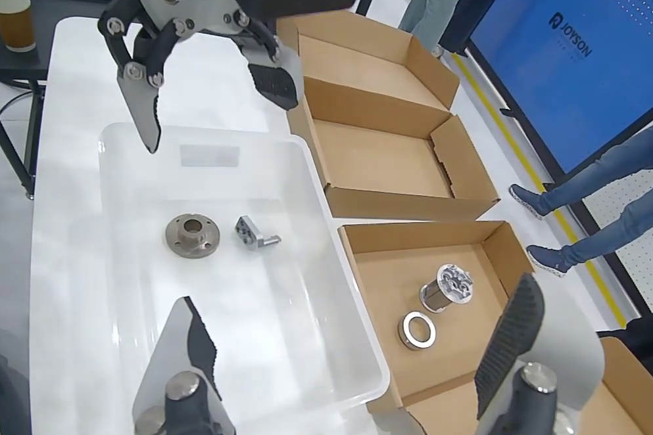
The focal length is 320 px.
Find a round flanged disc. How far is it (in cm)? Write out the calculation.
Position in the image: (192, 236)
Edges: (192, 213), (192, 257)
Size in the image = 257 - 213 = 44 px
True size ≈ 4.9 cm
Distance = focal length × true size / size in the image = 320 × 4.9 / 44 = 35.6 cm
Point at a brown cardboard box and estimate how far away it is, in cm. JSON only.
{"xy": [391, 152], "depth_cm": 57.5}
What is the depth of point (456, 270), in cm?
42.5
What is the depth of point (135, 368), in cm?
27.8
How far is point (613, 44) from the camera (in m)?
1.552
